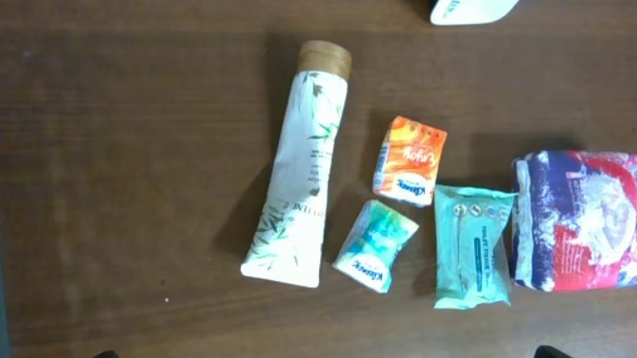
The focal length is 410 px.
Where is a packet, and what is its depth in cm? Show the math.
Pixel: (473, 208)
Endpoints: (475, 188), (475, 305)
Size in pixels = 305 - 188 = 117 px
Actual size ≈ 11.3 cm
Depth = focal length × actual size / size in pixels = 410 × 11.3 / 117 = 39.6 cm
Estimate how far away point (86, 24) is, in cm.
35.6
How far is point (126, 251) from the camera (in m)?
0.354
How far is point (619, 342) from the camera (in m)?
0.459
